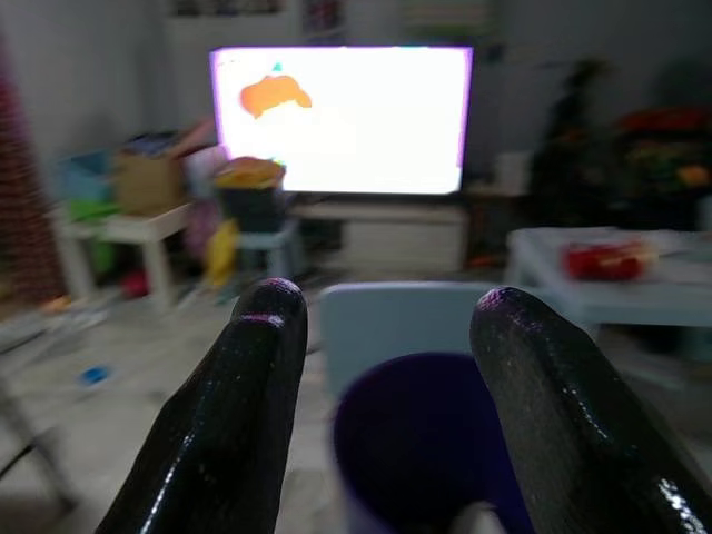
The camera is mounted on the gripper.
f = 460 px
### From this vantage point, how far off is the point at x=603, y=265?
1.020 metres

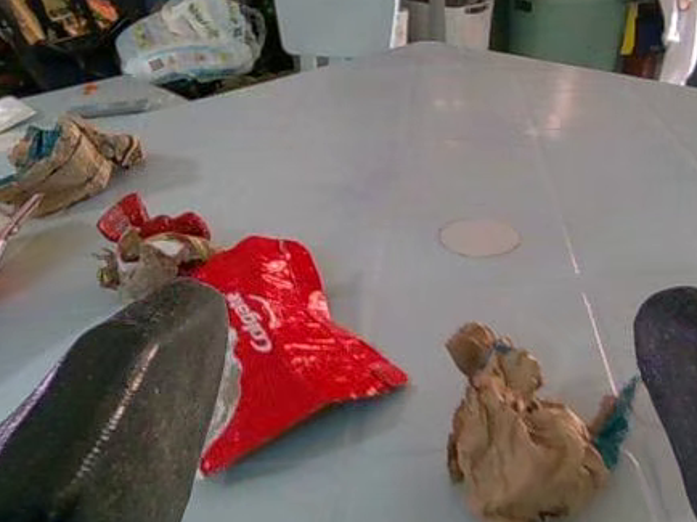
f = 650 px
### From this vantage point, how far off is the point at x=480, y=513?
0.209 metres

